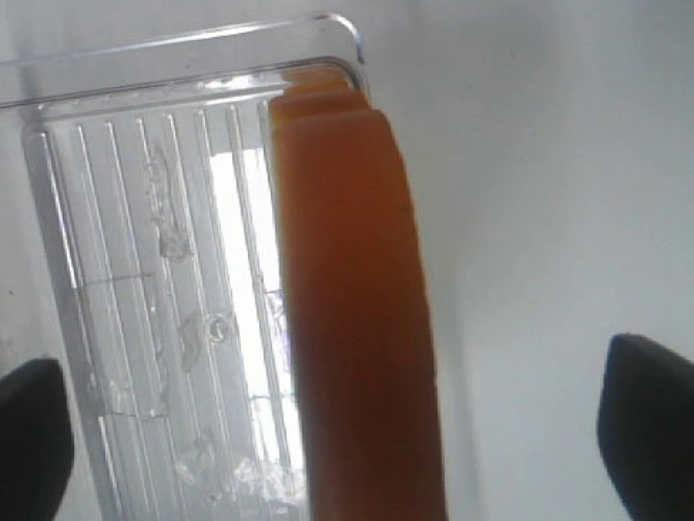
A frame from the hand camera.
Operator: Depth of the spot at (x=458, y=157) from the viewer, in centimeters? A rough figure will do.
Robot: ~21 centimeters
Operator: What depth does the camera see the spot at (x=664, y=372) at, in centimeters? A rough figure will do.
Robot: ~11 centimeters
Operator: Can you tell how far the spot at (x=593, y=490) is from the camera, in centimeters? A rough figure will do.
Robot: ~23 centimeters
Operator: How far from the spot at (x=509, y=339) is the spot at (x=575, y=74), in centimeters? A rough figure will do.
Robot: ~8 centimeters
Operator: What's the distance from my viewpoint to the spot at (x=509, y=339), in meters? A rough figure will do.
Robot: ~0.22 meters
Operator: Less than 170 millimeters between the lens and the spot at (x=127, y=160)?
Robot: no
